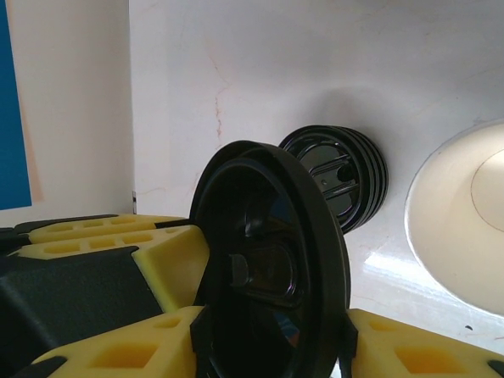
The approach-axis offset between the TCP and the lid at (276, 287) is 3.0 centimetres.
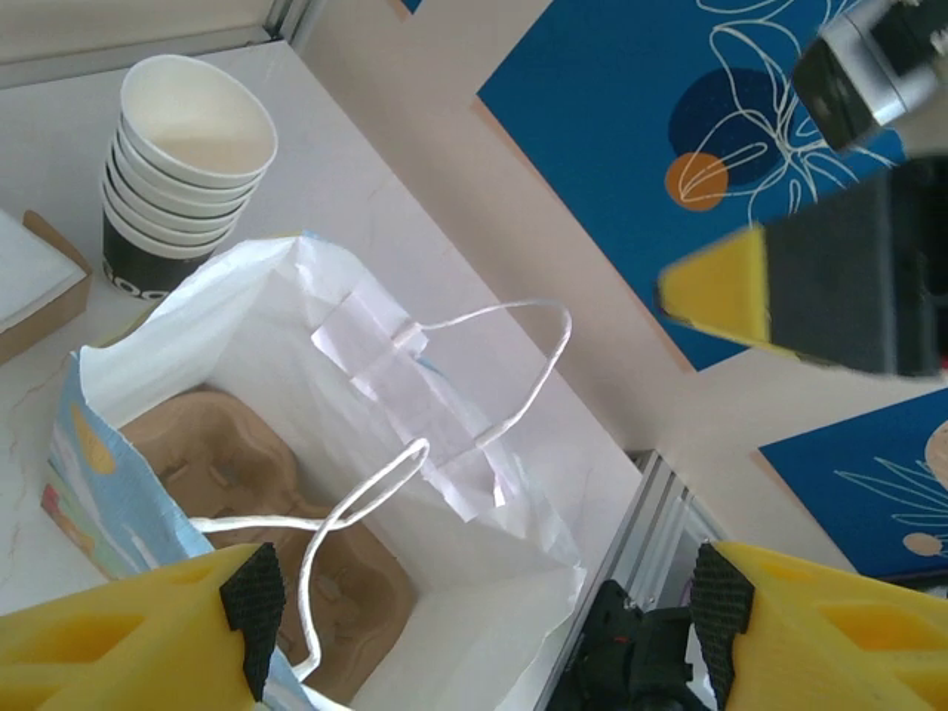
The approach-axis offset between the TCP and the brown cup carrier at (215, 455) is 26.5 centimetres.
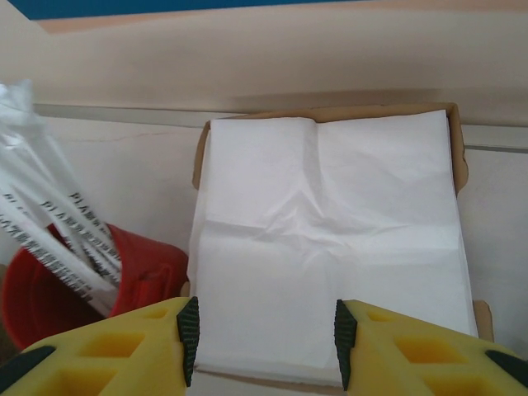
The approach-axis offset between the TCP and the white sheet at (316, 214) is 15.6 centimetres.
